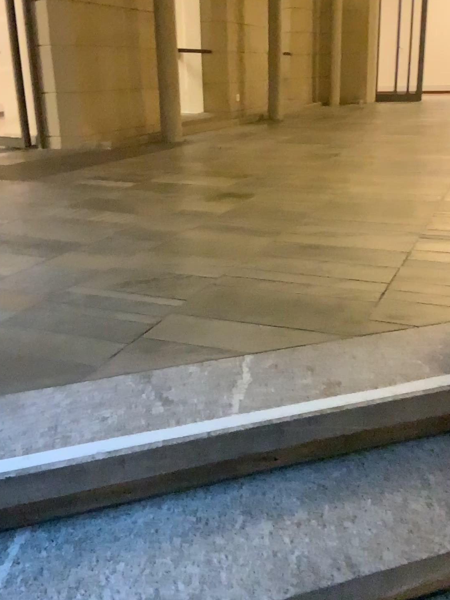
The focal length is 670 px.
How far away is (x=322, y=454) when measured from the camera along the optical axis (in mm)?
1587

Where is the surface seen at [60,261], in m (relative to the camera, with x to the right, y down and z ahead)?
(-0.66, -0.16, 2.72)

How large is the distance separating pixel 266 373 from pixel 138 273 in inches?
38.2

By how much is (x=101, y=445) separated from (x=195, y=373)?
39 cm

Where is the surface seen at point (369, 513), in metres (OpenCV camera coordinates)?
(0.30, 0.45, 1.39)

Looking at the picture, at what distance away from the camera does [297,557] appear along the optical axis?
1.28 m

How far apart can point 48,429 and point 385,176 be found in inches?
138

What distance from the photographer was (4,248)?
9.58 ft

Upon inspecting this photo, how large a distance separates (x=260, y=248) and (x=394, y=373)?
1.24m

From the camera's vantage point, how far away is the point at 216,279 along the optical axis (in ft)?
7.93

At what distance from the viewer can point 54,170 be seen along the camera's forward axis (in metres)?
4.99

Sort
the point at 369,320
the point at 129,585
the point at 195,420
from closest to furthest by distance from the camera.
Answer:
the point at 129,585
the point at 195,420
the point at 369,320

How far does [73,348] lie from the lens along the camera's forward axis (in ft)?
6.18

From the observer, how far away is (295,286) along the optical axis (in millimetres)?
2327

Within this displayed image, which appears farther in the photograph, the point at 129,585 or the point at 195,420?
the point at 195,420

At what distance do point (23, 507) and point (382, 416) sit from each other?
81cm

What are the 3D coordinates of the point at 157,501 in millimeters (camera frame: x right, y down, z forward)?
(-145, 433, 1451)

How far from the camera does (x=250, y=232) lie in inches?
121

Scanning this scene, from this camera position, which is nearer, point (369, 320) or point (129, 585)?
point (129, 585)

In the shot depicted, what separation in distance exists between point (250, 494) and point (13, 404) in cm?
59

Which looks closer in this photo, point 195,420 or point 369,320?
point 195,420

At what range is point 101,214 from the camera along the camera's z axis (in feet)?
11.5

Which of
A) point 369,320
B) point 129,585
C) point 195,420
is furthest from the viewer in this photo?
point 369,320
